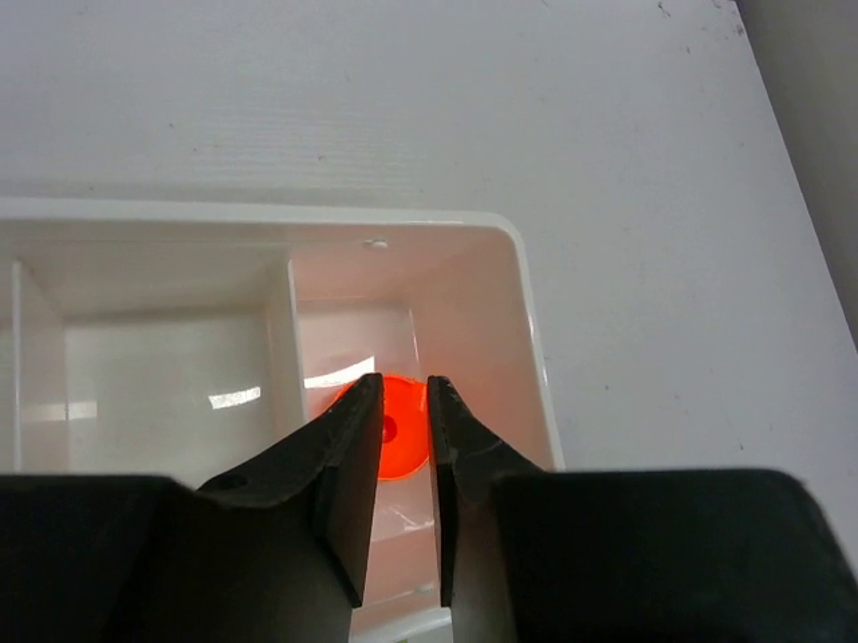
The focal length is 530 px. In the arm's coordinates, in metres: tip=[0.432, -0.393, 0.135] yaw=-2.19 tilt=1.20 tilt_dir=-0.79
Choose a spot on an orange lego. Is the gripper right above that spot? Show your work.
Orange lego: at (402, 442)
Going straight down, the gripper lands at: (322, 425)
Offset right in the image ≈ 0.027 m
Offset up in the image ≈ -0.010 m
Image right, in the arm's axes = (cos(yaw), sin(yaw)) = (cos(-2.19), sin(-2.19)) = (-0.580, -0.814)
Image up, in the arm's axes = (-sin(yaw), cos(yaw)) = (0.814, -0.580)
Move = offset right × image right + offset up × image up = 0.027 × (-0.580, -0.814) + (-0.010) × (0.814, -0.580) = (-0.024, -0.016) m
Target = tip + move = (0.432, -0.393) + (-0.024, -0.016) = (0.408, -0.409) m
Distance to move = √((-0.024)² + (-0.016)²) = 0.029 m
Lined up (within 0.02 m)? 0.029 ≥ 0.02, so no
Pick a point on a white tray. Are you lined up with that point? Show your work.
White tray: at (527, 324)
Going straight down, the gripper lands at: (322, 425)
Offset right in the image ≈ 0.059 m
Offset up in the image ≈ 0.032 m
Image right, in the arm's axes = (cos(yaw), sin(yaw)) = (cos(-2.19), sin(-2.19)) = (-0.580, -0.814)
Image up, in the arm's axes = (-sin(yaw), cos(yaw)) = (0.814, -0.580)
Move = offset right × image right + offset up × image up = 0.059 × (-0.580, -0.814) + 0.032 × (0.814, -0.580) = (-0.008, -0.067) m
Target = tip + move = (0.432, -0.393) + (-0.008, -0.067) = (0.424, -0.460) m
Distance to move = √((-0.008)² + (-0.067)²) = 0.067 m
Lined up (within 0.02 m)? 0.067 ≥ 0.02, so no
